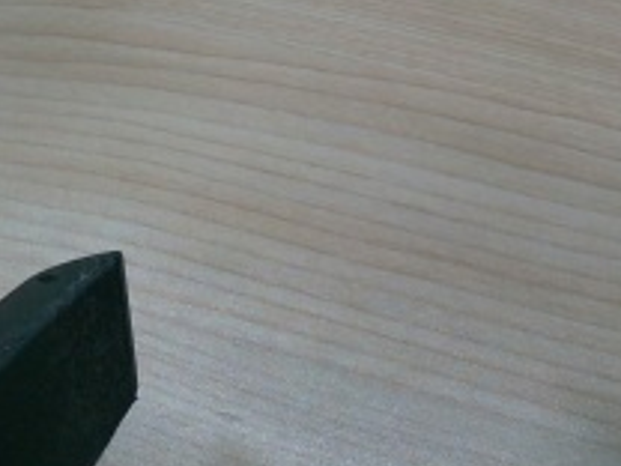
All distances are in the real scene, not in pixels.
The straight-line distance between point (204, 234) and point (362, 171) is 0.04 m.
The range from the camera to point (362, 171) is 0.15 m.
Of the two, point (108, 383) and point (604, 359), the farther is point (604, 359).
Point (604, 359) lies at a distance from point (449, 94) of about 0.08 m.
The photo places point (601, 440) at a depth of 0.11 m.
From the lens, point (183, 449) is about 0.12 m away.
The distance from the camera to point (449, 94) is 0.16 m.
